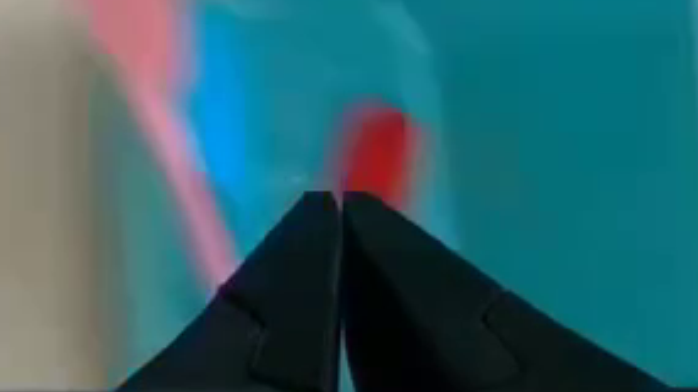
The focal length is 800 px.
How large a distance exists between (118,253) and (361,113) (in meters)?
0.10

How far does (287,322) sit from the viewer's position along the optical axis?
0.07 meters

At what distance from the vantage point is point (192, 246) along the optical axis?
279mm

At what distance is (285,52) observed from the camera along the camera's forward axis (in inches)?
11.22

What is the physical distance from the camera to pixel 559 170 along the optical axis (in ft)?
1.02

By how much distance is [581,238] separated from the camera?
0.31 metres

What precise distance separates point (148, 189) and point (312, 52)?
78 mm

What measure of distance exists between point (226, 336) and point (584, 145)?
10.15 inches

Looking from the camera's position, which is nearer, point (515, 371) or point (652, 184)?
point (515, 371)

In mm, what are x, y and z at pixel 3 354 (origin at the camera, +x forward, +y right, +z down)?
(246, -107, 49)

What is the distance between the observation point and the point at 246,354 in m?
0.07

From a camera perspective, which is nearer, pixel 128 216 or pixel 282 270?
pixel 282 270

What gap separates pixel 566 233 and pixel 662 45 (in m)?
0.08

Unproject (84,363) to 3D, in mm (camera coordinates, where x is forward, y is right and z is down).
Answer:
(262, -87, 55)

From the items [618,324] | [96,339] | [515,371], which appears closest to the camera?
[515,371]

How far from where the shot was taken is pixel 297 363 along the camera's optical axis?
64 millimetres

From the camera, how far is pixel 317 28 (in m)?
0.29

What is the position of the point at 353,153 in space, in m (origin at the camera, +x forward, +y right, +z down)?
(0.302, 0.001, -0.017)

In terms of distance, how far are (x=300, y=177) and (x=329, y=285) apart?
21.0 cm

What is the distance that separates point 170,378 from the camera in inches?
2.40

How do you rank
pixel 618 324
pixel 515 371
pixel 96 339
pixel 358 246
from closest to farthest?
pixel 515 371
pixel 358 246
pixel 96 339
pixel 618 324

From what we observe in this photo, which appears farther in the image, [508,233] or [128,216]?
[508,233]

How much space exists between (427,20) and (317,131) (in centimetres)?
6.9
